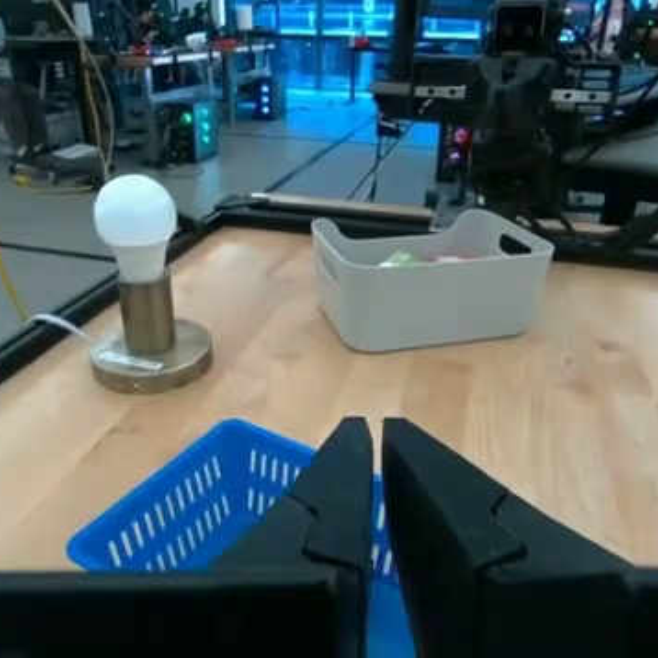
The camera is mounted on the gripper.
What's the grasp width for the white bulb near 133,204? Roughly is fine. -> The white bulb near 133,204: about 2 in.
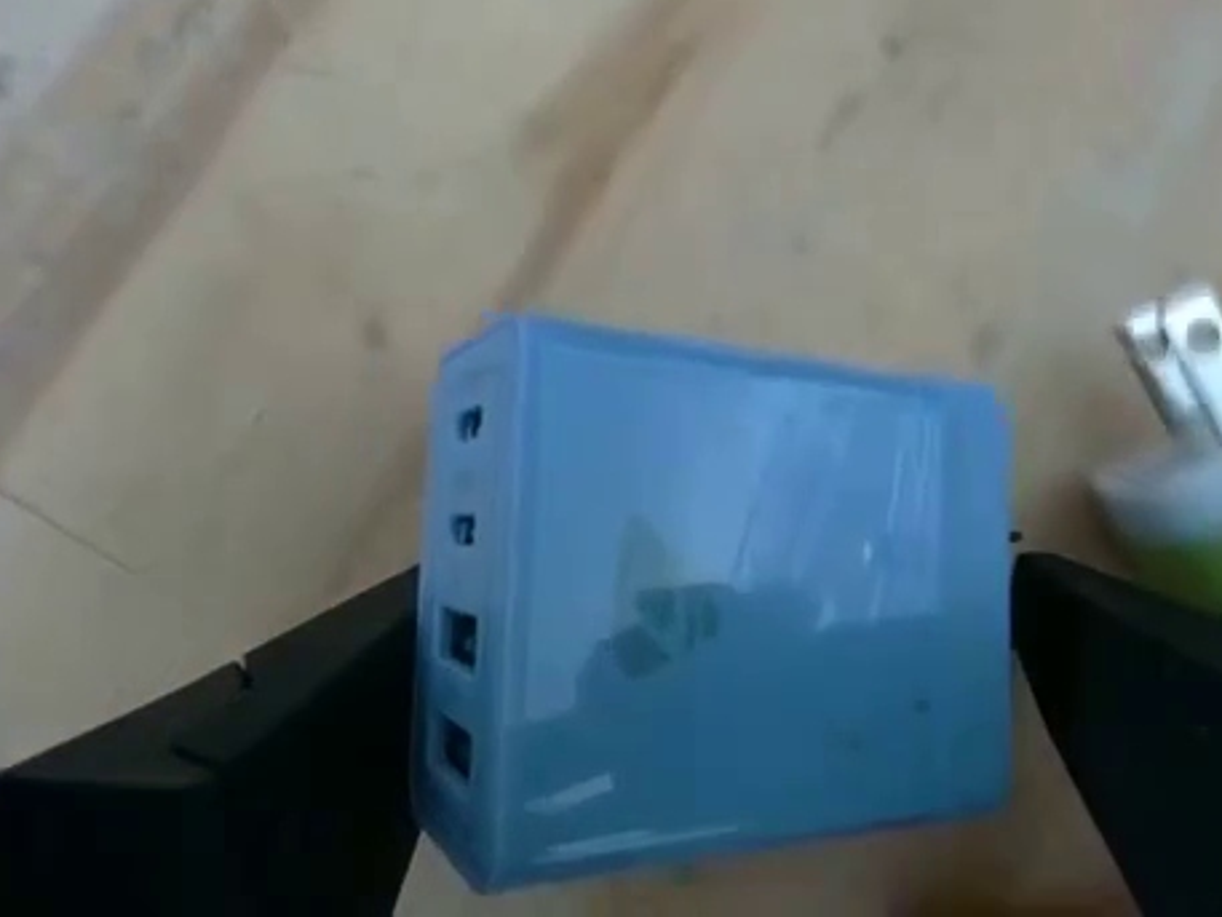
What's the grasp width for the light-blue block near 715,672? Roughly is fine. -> The light-blue block near 715,672: about 2 in.
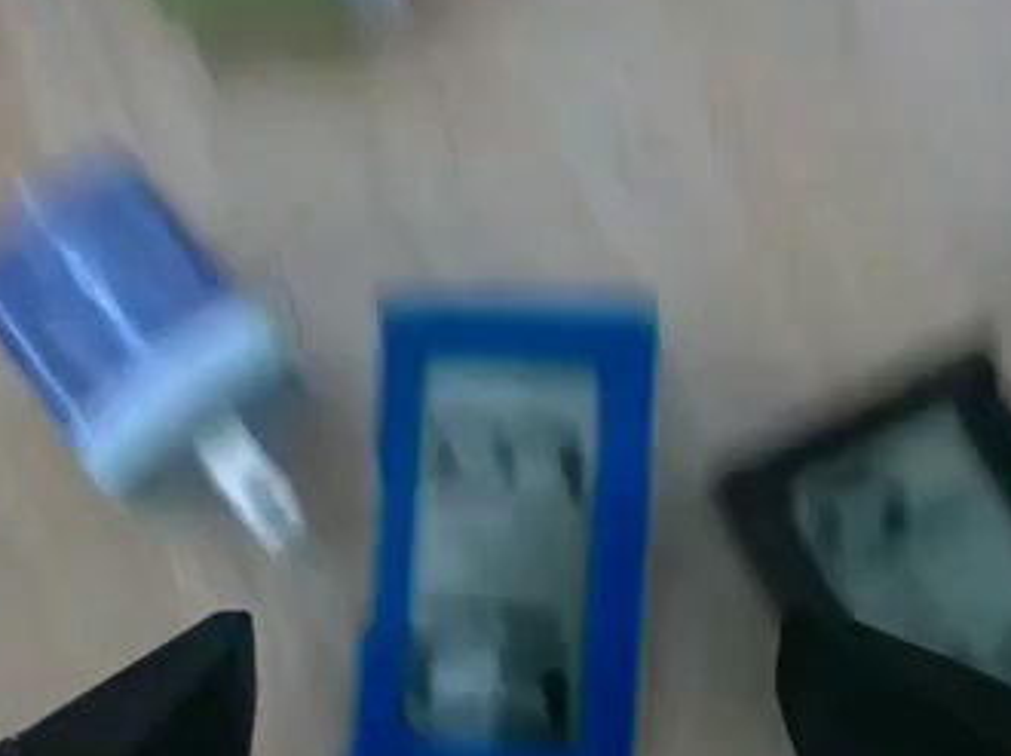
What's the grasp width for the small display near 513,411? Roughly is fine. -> The small display near 513,411: about 1 in.
